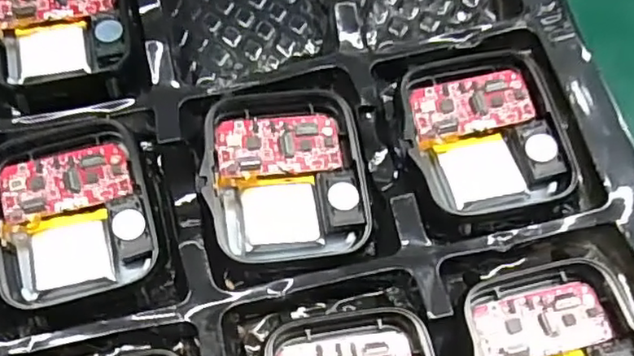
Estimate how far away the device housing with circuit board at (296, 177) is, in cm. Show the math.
Edges: (285, 92), (285, 261)
Actual span ~ 4.1 cm
Apparent span = 261 - 92 = 169 px
Focal length ~ 620 px
Depth = focal length * actual span / apparent span = 620 * 4.1 / 169 = 15.0 cm
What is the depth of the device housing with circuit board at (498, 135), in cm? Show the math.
Edges: (407, 149), (570, 149)
Actual span ~ 4.0 cm
Apparent span = 570 - 407 = 163 px
Depth = focal length * actual span / apparent span = 620 * 4.0 / 163 = 15.2 cm
